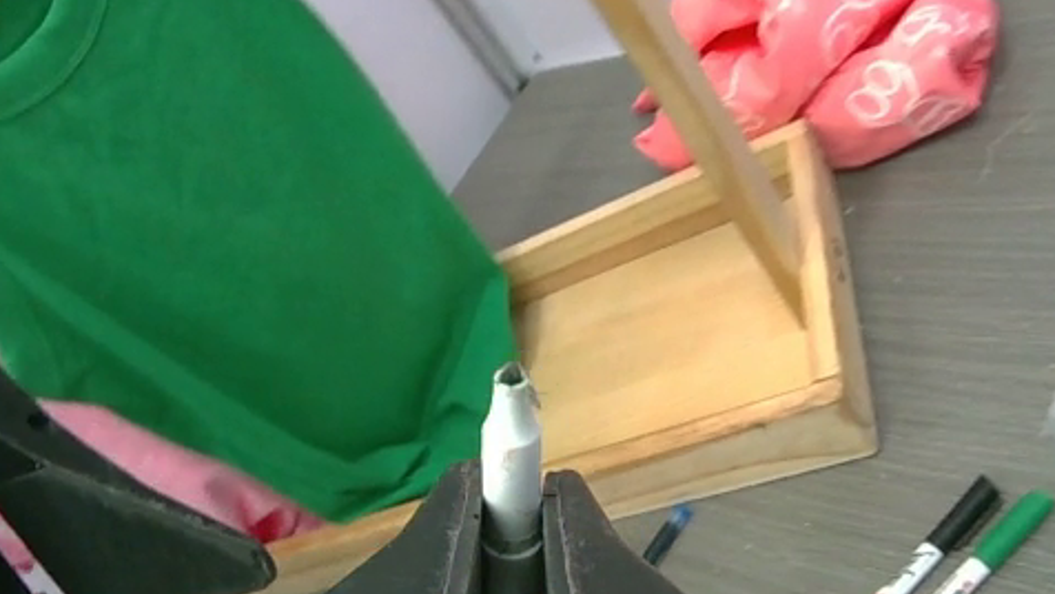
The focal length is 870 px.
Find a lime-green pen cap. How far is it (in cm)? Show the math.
Location: (1033, 508)
Edges: (983, 561), (1045, 495)
Apparent size = √((1045 - 983)² + (561 - 495)²) = 91 px
True size ≈ 4.0 cm
Depth = focal length · true size / apparent size = 870 · 4.0 / 91 = 38.2 cm
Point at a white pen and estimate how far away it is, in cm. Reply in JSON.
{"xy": [510, 437], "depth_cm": 11.6}
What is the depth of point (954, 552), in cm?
40.1
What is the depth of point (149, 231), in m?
0.47
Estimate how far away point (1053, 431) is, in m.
0.40
